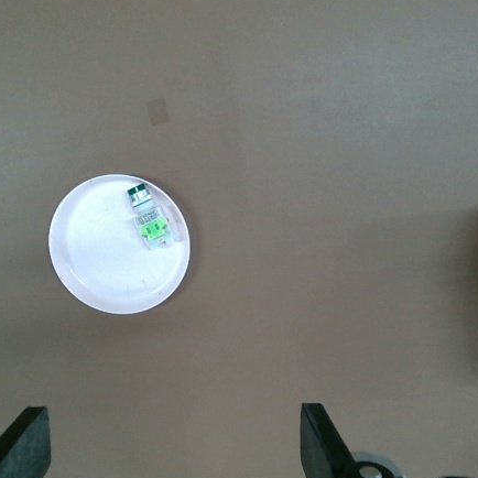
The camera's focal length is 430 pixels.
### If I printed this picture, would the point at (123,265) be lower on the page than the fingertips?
No.

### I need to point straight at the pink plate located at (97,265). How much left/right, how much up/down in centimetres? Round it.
Left 14cm, then up 1cm.

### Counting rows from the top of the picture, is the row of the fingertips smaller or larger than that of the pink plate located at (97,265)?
Larger.

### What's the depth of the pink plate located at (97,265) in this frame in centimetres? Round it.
58cm.

